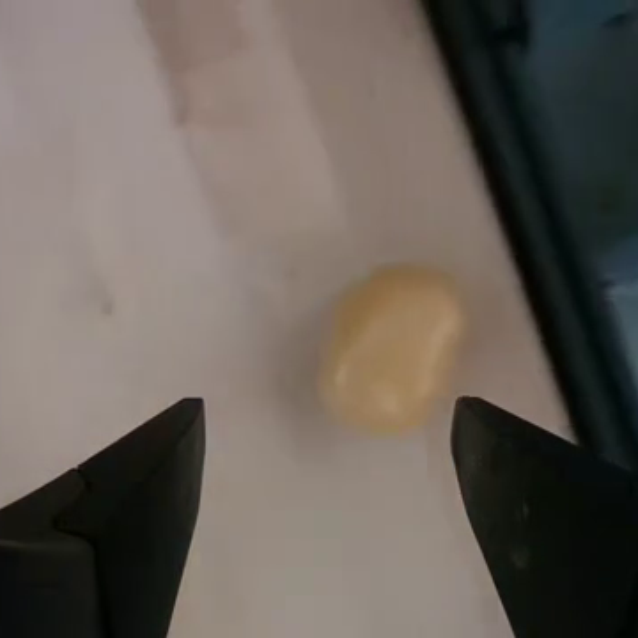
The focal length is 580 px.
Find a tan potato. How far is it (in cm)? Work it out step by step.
Position in the image: (396, 330)
Opposite edges: (334, 331), (451, 364)
Apparent size = √((451 - 334)² + (364 - 331)²) = 122 px
Physical size ≈ 3.5 cm
Depth = focal length × physical size / apparent size = 580 × 3.5 / 122 = 16.6 cm
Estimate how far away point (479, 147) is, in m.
0.185
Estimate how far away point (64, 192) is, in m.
0.199
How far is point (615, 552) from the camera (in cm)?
5.8
